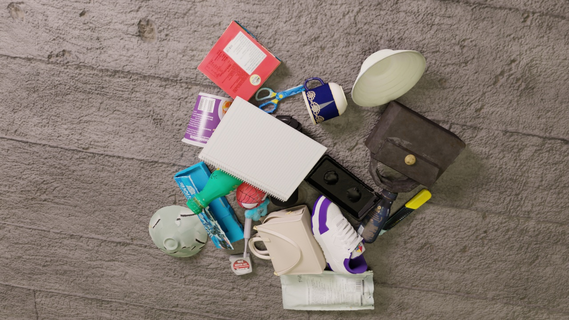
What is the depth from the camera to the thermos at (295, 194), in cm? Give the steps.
Edge pixels: (290, 115), (283, 207)
Actual size across the line of sight ≈ 23.2 cm
Size in the image = sqrt((290 - 283)^2 + (207 - 115)^2) = 92 px
Focal length ≈ 410 px
Depth = focal length * actual size / size in the image = 410 * 23.2 / 92 = 103.4 cm
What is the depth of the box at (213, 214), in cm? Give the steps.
Edge pixels: (183, 169), (233, 249)
Actual size across the line of sight ≈ 25.1 cm
Size in the image = sqrt((233 - 183)^2 + (249 - 169)^2) = 94 px
Depth = focal length * actual size / size in the image = 410 * 25.1 / 94 = 109.5 cm
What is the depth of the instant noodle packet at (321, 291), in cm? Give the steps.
Edge pixels: (282, 290), (373, 290)
Actual size across the line of sight ≈ 26.7 cm
Size in the image = 373 - 282 = 91 px
Depth = focal length * actual size / size in the image = 410 * 26.7 / 91 = 120.3 cm
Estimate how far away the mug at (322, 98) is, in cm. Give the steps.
Edge pixels: (312, 77), (328, 120)
Actual size across the line of sight ≈ 10.8 cm
Size in the image = sqrt((328 - 312)^2 + (120 - 77)^2) = 46 px
Depth = focal length * actual size / size in the image = 410 * 10.8 / 46 = 96.3 cm
